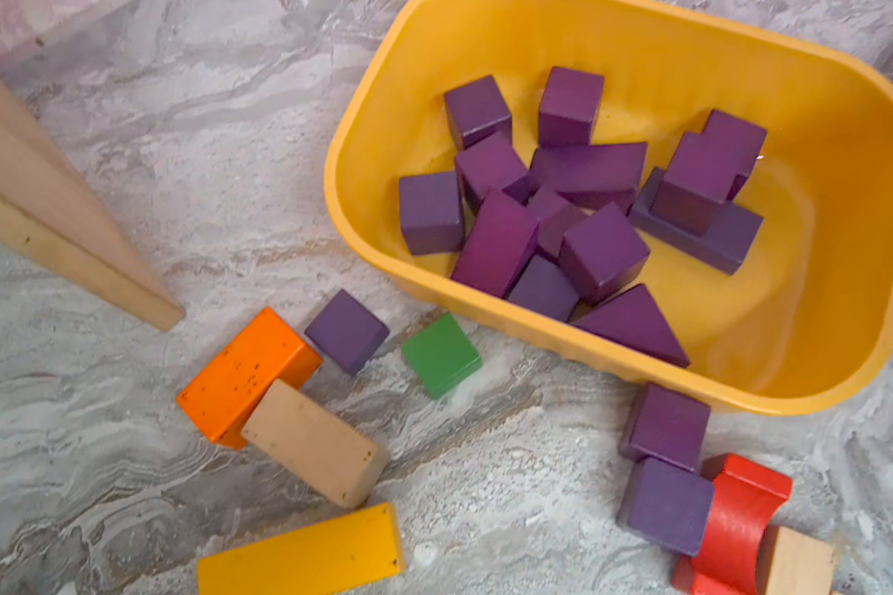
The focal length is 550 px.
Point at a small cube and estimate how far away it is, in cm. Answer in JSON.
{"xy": [478, 109], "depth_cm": 28.8}
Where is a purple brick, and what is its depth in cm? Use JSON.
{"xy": [602, 247], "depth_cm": 24.5}
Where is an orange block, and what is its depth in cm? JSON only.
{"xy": [267, 352], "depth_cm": 26.0}
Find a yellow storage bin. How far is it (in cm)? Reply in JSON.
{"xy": [786, 331], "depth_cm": 27.0}
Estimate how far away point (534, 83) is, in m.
0.318
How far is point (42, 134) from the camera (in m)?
0.326
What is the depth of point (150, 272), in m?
0.298
